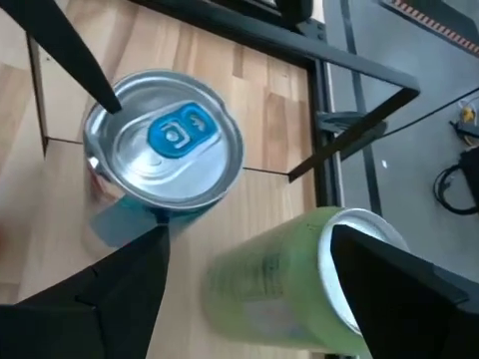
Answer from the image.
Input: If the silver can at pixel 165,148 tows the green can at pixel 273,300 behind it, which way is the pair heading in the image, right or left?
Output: left
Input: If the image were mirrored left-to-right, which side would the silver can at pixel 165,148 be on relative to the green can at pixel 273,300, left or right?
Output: right
